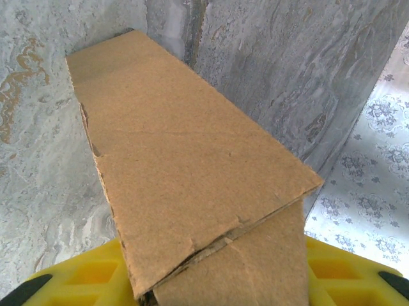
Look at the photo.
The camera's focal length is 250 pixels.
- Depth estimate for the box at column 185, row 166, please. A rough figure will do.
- about 8 centimeters
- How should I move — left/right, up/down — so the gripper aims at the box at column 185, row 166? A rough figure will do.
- 1 centimeter left / 3 centimeters up
